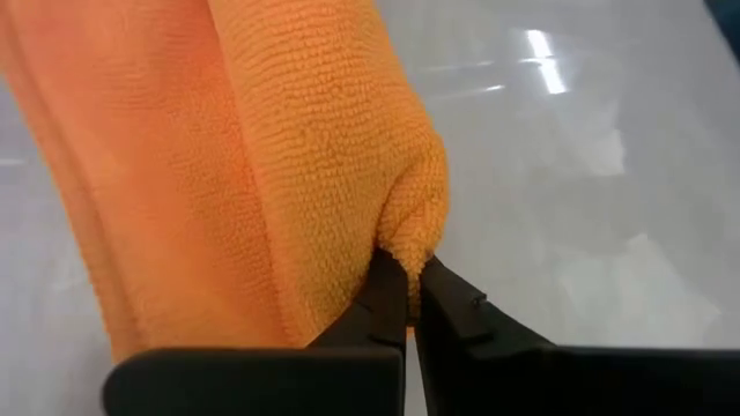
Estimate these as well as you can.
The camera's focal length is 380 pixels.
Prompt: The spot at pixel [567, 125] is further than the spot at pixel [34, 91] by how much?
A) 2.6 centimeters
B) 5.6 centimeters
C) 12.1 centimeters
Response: B)

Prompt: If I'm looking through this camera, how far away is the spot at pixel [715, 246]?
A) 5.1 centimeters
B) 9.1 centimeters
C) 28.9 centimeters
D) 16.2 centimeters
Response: D)

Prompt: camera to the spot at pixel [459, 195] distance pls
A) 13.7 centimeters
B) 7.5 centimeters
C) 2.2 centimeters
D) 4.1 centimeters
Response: A)

